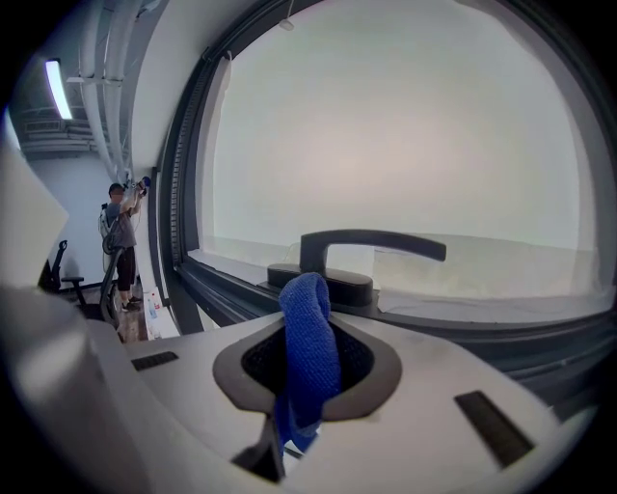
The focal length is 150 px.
Judging by depth only, is the surface at (373,187) nearer to the viewer than the dark handle at pixel (372,237)?
no

Judging by depth only, is the folded blue cloth at pixel (311,338) nearer to the viewer than the surface at (271,311)?
yes

Judging by depth only, is the surface at (296,237) nearer to the viewer than the surface at (327,191)?
no

Judging by depth only, is the surface at (299,315) nearer to the viewer than the surface at (334,251)?
yes

camera to the surface at (331,277) distance pls
I'd estimate 12.8 cm.

